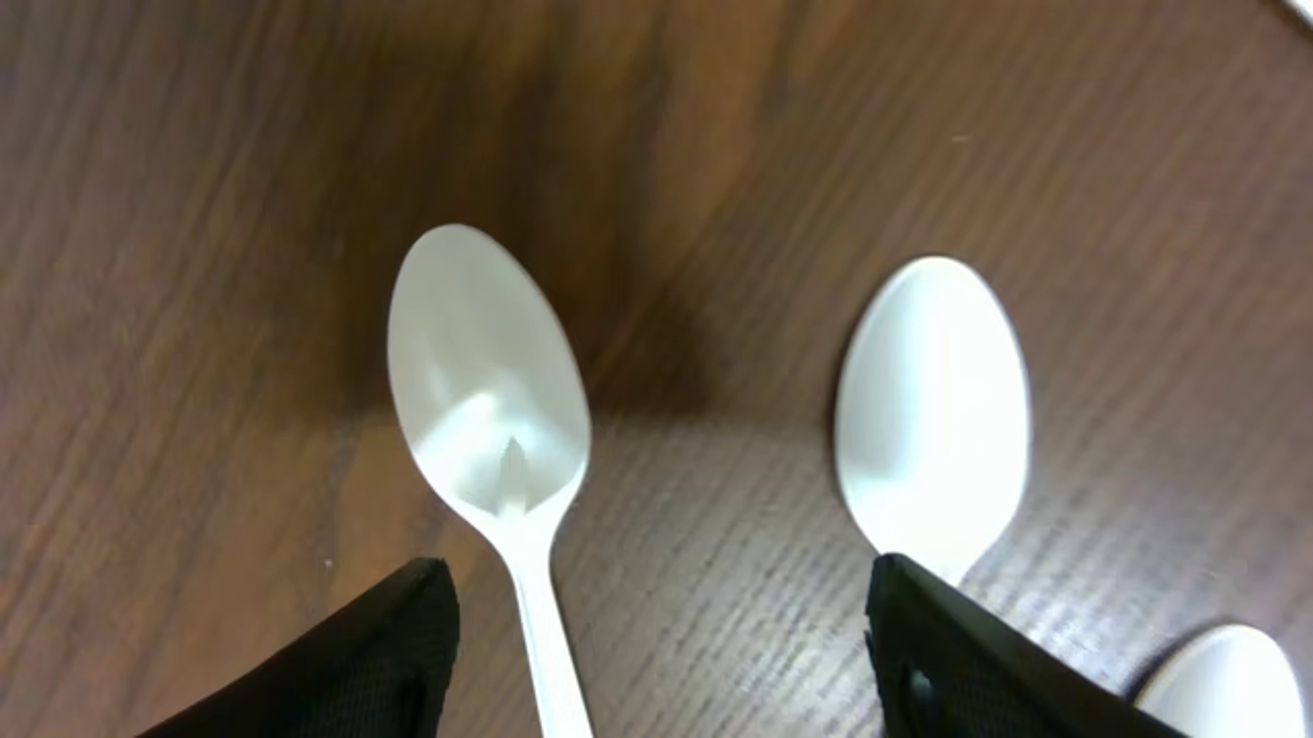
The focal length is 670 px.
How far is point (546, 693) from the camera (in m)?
0.151
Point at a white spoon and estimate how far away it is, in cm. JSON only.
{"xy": [932, 408], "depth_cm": 13.4}
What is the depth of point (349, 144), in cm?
13.8
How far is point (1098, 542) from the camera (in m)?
0.137
